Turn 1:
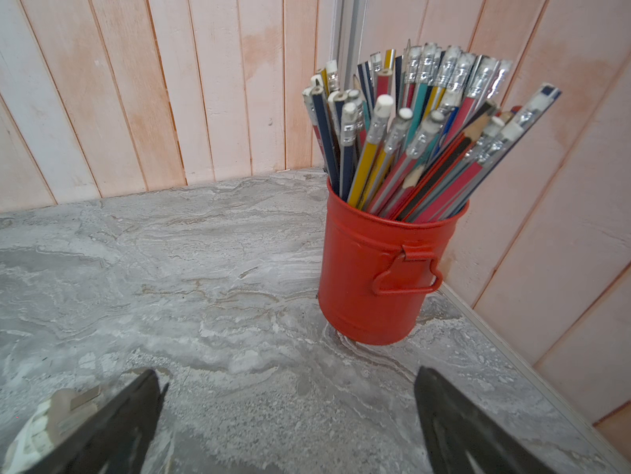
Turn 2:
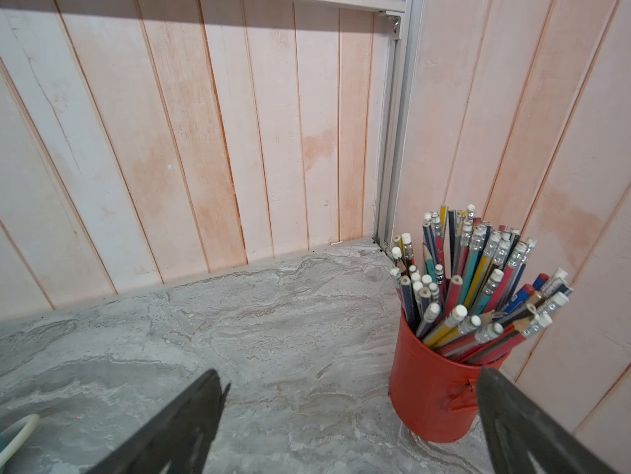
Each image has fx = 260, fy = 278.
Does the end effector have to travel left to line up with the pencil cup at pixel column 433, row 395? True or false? False
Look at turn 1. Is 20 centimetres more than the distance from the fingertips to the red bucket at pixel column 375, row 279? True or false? True
